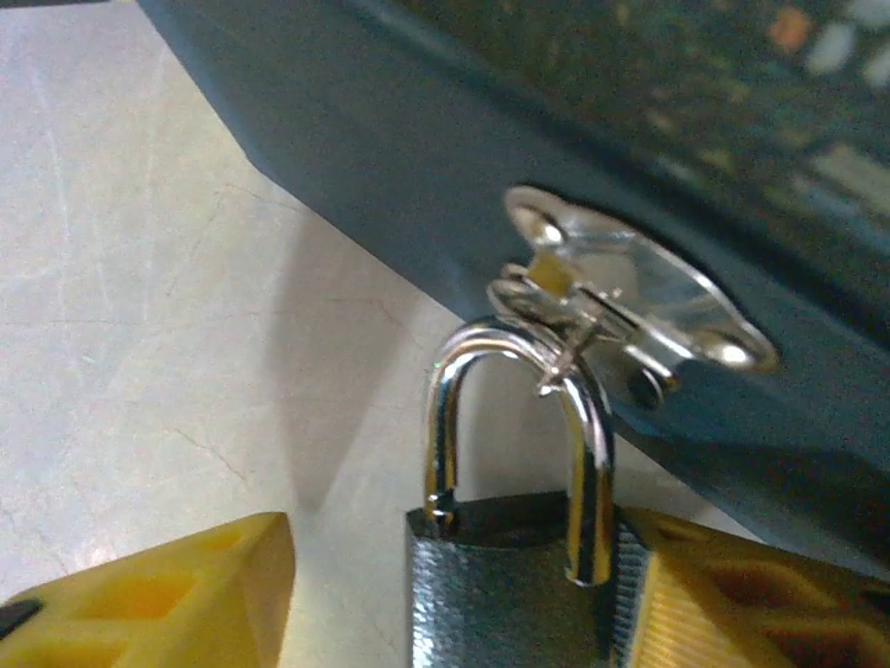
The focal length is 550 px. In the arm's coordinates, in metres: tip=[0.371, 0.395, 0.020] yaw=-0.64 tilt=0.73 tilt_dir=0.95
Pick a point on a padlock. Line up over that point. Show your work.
Padlock: at (508, 592)
Spot straight below the gripper: (447, 542)
Offset right in the picture: about 0.009 m
Offset up in the picture: about -0.005 m
Picture right, in the arm's axes = (cos(yaw), sin(yaw)) = (cos(-0.64), sin(-0.64)) = (0.802, -0.597)
Picture up, in the arm's axes = (-sin(yaw), cos(yaw)) = (0.597, 0.802)
Move = offset right * picture right + offset up * picture up = 0.009 * (0.802, -0.597) + (-0.005) * (0.597, 0.802) = (0.004, -0.009) m
New position = tip + move = (0.371, 0.395) + (0.004, -0.009) = (0.375, 0.386) m
Length of the move = sqrt(0.004^2 + (-0.009)^2) = 0.010 m
Lined up before the move (within 0.02 m)? 0.010 < 0.02, so yes
